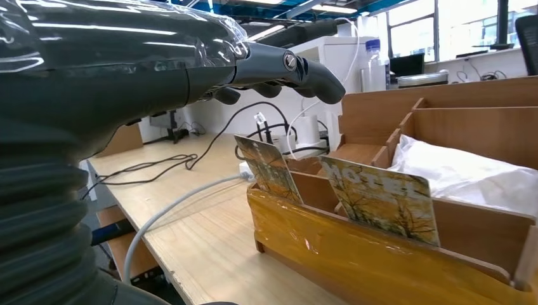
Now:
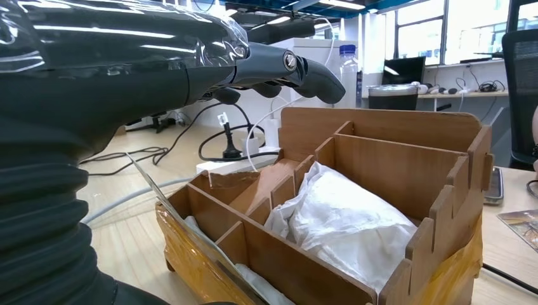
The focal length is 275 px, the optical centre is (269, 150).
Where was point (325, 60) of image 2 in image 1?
[353, 56]
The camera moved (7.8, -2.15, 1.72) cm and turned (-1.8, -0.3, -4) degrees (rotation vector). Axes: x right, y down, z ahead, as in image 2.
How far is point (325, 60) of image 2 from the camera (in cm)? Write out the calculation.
Match in image 1: (353, 56)
Lens distortion: small
Corrected for the turn = (353, 56) rotated by (1.8, 0.3, 4) degrees = (362, 52)
Disparity in x = 362 - 325 = 37 px
Pixels from centre = 362 - 269 = 93 px
Depth = (focal length · move right - pixels from centre · move ahead) / disparity = (275 · 7.8 - 93 · 1.72) / 37 = (2145 - 159.96) / 37 = 1985.04 / 37 = 53.6 cm
